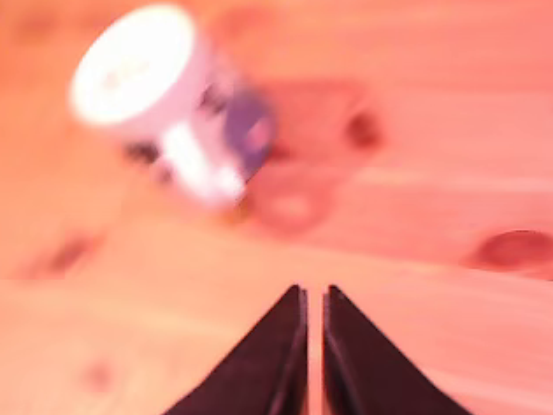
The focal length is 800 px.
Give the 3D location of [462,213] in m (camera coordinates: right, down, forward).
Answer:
(0.087, 0.003, 0.373)

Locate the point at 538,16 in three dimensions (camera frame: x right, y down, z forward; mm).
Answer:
(136, -99, 404)

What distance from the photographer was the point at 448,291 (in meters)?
0.36

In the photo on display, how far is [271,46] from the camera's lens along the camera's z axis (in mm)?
482

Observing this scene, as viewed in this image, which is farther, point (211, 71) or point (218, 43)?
point (218, 43)

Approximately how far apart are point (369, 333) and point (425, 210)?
0.902 feet

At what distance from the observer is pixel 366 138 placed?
1.372 feet

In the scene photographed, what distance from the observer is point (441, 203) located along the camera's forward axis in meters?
0.38

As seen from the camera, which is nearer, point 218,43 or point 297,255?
point 297,255

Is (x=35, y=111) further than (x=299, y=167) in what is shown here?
Yes

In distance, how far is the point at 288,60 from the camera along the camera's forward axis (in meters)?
0.47

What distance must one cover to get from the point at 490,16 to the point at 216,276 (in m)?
0.20

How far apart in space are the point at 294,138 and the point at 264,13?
10.3cm

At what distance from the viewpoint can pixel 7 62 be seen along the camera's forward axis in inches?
23.44

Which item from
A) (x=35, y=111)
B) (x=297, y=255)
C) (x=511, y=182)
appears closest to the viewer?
(x=511, y=182)

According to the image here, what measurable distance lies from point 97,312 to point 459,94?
0.745 ft

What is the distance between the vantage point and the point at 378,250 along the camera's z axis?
0.38m

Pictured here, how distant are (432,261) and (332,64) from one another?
0.464 feet

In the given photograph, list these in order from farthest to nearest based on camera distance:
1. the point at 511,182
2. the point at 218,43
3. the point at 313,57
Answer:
the point at 218,43 → the point at 313,57 → the point at 511,182

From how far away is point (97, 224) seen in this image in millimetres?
477

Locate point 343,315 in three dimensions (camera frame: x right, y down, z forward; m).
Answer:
(0.010, 0.016, 0.119)

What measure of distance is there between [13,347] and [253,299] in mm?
152

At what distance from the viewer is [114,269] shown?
455mm
